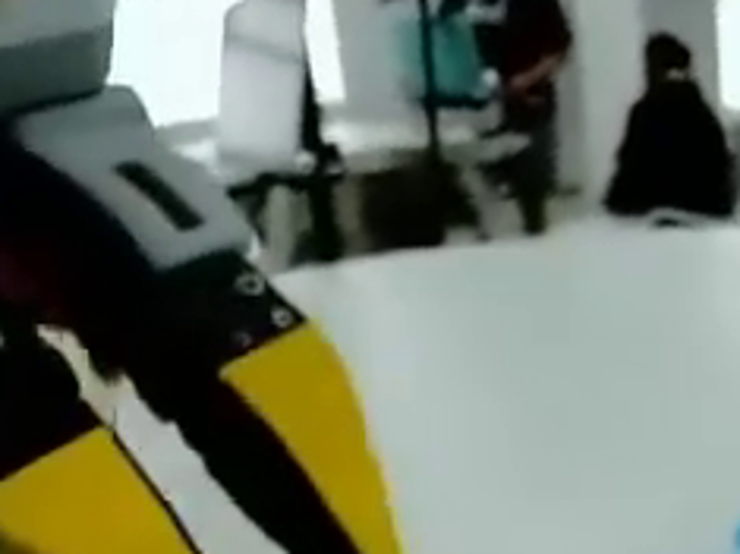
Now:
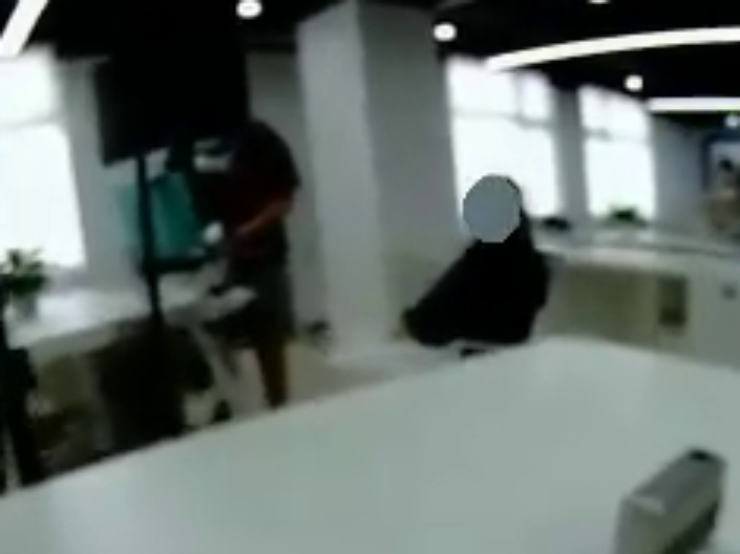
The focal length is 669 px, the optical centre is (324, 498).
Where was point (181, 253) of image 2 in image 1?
[462, 91]
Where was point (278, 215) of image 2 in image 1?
[550, 72]
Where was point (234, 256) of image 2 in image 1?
[509, 104]
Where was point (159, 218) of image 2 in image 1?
[440, 54]
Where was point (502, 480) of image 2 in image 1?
out of view
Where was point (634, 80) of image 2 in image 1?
out of view
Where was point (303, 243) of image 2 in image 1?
[569, 105]
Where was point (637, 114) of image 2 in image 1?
out of view
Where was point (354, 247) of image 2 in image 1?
[618, 115]
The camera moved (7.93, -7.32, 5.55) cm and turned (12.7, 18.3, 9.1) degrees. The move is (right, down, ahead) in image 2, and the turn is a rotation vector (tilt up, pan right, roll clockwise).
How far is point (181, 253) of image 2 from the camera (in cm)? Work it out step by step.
Same point in image 1: (462, 91)
Lens distortion: too large to triangulate
Estimated depth ≈ 167.7 cm
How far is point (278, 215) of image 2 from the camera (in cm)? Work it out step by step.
Same point in image 1: (550, 72)
Lens distortion: too large to triangulate
Estimated depth ≈ 238.8 cm
